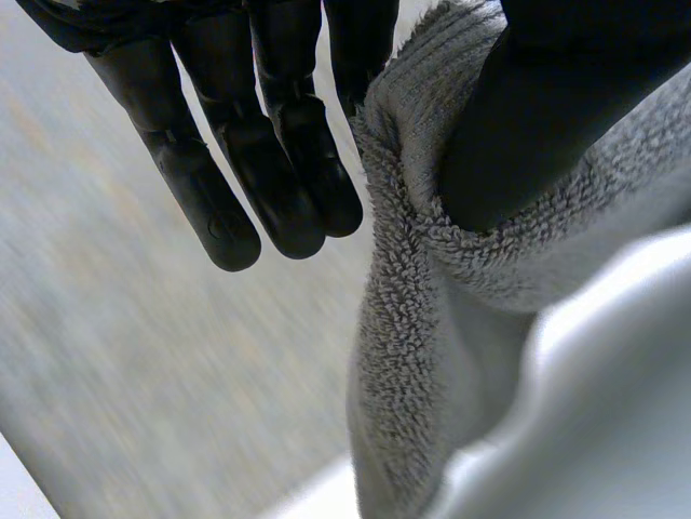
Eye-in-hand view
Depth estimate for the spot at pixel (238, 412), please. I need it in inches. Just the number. 21.9
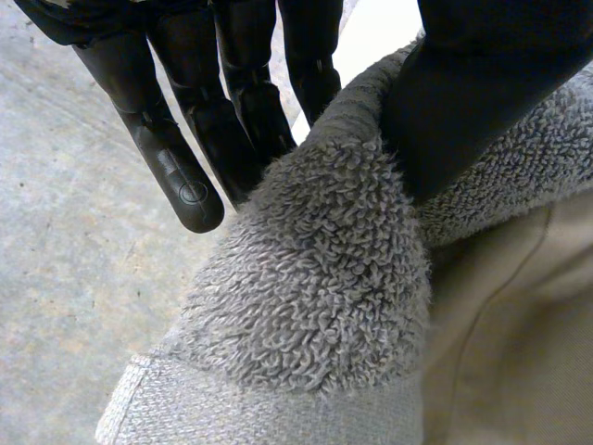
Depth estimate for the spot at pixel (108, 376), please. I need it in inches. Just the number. 22.3
